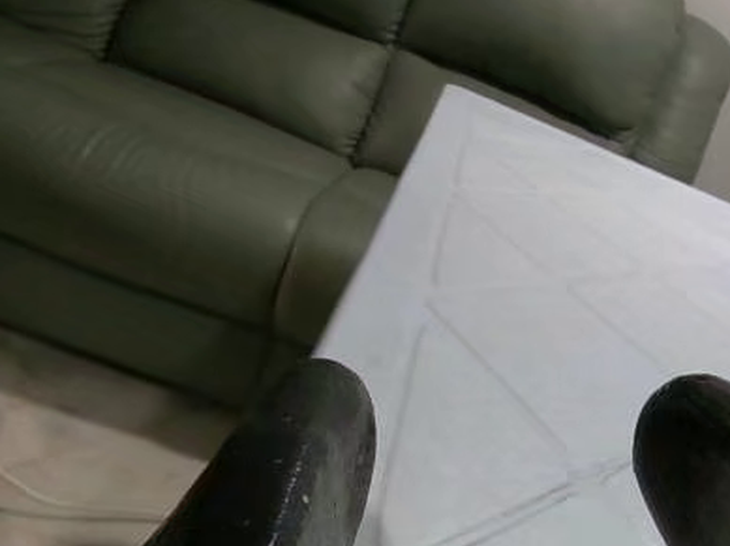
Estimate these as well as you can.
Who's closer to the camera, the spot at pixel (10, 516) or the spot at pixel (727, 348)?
spot at pixel (727, 348)
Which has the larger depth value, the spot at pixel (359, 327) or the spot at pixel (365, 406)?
spot at pixel (359, 327)
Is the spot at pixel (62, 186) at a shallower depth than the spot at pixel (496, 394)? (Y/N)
N
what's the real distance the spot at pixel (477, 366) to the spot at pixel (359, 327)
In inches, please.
1.9
